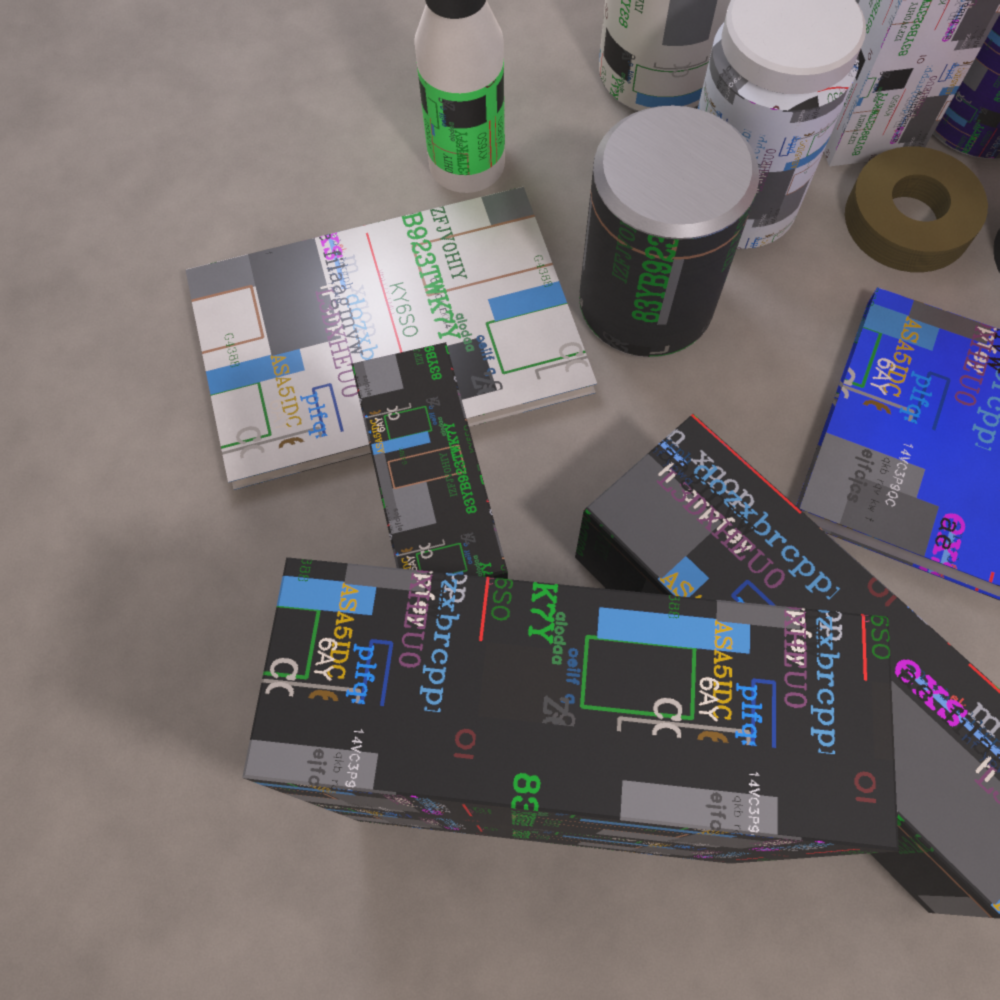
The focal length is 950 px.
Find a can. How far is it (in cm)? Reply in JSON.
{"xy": [663, 227], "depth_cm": 41.3}
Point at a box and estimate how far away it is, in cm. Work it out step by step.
Pixel: (578, 715)
Opposite edges: (261, 686), (893, 748)
Size in the image = √((893 − 261)² + (748 − 686)²) = 635 px
Actual size ≈ 16.4 cm
Distance from the camera = focal length × actual size ÷ size in the image = 950 × 16.4 ÷ 635 = 24.5 cm
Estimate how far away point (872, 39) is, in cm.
48.6
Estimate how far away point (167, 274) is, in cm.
53.7
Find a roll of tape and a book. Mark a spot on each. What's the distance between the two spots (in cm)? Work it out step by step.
Roll of tape: pixel (926, 185), depth ≈ 53.7 cm
Book: pixel (376, 306), depth ≈ 51.4 cm
Offset in the image plane ≈ 31.6 cm
Depth offset = 53.7 − 51.4 = 2.3 cm
Total distance = √(offset in the image plane² + depth offset²) = √(31.6² + 2.3²) = 31.7 cm
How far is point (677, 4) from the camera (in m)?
0.50
